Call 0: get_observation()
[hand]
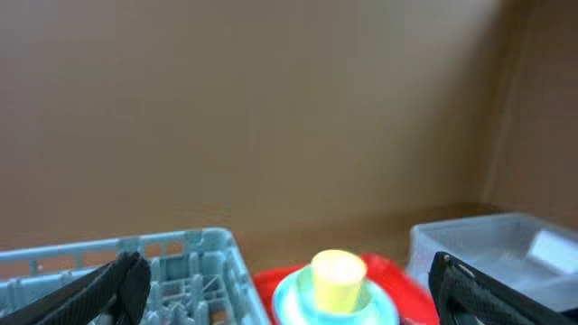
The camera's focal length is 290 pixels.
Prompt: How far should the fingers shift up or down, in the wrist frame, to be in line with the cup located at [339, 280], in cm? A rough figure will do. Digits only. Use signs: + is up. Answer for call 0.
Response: -24

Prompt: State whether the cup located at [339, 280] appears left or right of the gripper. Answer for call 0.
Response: right

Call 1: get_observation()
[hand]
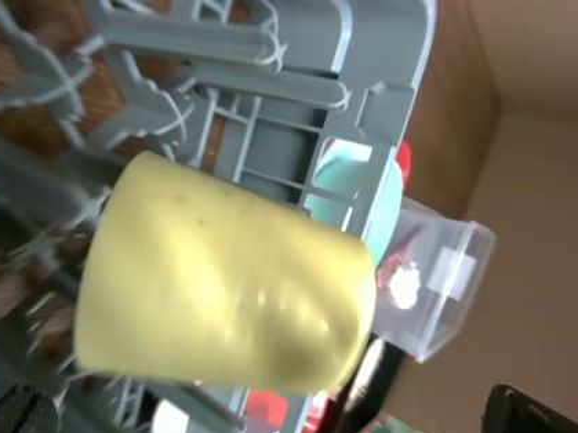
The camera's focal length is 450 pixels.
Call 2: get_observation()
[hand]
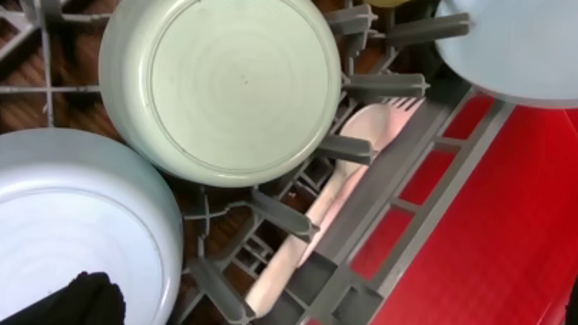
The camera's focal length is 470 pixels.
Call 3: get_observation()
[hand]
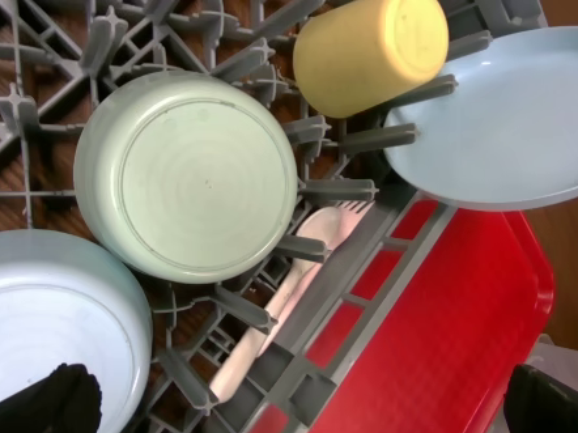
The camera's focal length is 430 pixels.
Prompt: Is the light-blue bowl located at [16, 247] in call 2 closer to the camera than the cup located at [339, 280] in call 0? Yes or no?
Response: Yes

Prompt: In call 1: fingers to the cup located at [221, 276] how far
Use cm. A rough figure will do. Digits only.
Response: 4

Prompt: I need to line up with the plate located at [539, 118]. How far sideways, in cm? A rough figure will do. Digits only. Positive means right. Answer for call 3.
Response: +17

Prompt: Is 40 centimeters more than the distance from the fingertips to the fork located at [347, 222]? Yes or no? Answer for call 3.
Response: Yes

